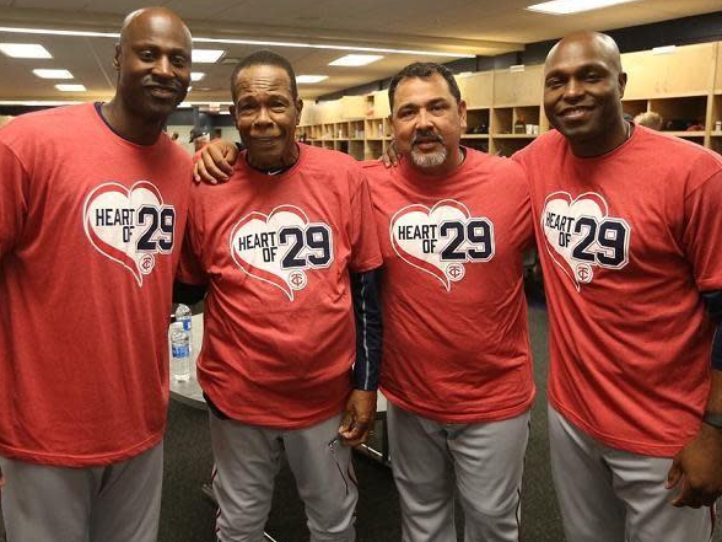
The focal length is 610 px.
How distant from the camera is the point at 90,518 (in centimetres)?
145

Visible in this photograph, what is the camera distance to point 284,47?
880 centimetres

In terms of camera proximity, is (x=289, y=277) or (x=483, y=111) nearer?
(x=289, y=277)

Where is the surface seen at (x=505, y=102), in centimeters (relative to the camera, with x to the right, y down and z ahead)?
(164, -191, 705)

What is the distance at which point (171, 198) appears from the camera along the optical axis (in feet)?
4.76

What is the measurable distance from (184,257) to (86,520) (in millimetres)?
677

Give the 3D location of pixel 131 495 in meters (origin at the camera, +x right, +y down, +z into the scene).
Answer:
(-0.55, 0.54, 1.45)

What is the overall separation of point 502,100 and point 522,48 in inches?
101

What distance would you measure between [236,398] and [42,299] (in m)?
0.54

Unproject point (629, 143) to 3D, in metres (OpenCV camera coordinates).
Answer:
(0.64, -0.30, 1.48)

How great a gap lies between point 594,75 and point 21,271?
136cm

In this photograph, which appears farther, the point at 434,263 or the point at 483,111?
the point at 483,111

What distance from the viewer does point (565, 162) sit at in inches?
63.1

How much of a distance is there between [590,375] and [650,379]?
13cm

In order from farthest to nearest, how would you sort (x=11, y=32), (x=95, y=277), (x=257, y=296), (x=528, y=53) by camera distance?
(x=528, y=53) > (x=11, y=32) > (x=257, y=296) > (x=95, y=277)

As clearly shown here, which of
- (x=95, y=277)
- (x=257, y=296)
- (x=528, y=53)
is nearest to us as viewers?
(x=95, y=277)

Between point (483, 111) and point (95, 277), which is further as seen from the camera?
point (483, 111)

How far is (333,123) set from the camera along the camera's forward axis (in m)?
11.7

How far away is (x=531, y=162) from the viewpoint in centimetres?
175

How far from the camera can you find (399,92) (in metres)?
1.76

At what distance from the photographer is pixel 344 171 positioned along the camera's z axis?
1.68 metres

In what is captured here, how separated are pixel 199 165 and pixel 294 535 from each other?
1.51 metres

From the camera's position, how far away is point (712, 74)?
4.97m
